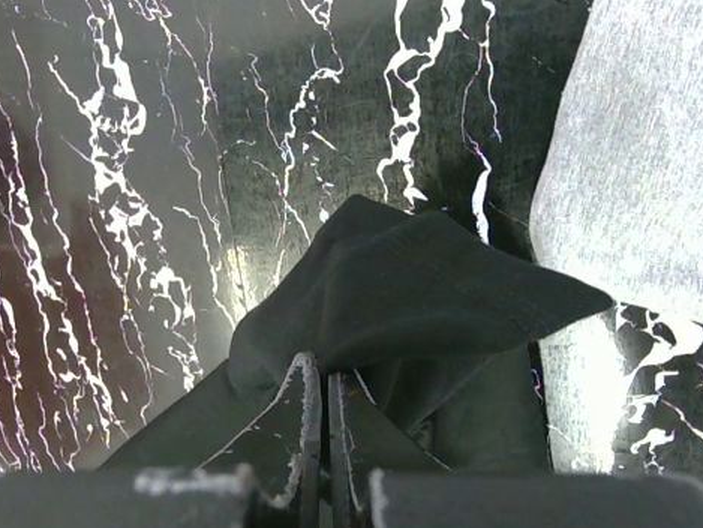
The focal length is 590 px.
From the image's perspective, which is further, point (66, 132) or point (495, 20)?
point (66, 132)

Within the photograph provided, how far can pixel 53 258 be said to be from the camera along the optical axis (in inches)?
17.91

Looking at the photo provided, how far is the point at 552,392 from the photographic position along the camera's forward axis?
1.072 ft

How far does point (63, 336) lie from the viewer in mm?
471

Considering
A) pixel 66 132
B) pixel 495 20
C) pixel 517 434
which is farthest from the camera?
pixel 66 132

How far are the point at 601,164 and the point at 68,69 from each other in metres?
0.35

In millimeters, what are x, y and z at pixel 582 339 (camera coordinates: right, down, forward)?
(123, 40, 314)

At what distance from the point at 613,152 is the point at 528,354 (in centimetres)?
11.8

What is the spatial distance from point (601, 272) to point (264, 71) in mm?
217

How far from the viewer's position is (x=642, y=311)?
299mm

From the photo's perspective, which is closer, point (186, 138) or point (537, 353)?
point (537, 353)

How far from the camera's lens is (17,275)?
0.48 metres

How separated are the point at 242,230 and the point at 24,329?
0.810ft

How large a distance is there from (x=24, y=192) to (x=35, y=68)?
0.10m

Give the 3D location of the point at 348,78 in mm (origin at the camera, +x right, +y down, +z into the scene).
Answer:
(-2, -103, 331)

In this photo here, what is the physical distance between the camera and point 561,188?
0.27 metres

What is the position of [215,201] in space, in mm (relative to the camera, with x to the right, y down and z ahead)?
(-89, -40, 383)

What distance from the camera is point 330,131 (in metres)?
0.34

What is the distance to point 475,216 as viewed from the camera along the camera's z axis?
0.32 meters

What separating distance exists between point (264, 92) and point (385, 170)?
0.09 metres

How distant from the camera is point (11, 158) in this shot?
1.464ft

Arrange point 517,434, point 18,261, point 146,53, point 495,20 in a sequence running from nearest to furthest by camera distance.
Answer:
point 495,20, point 517,434, point 146,53, point 18,261

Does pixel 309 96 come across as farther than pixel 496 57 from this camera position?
Yes
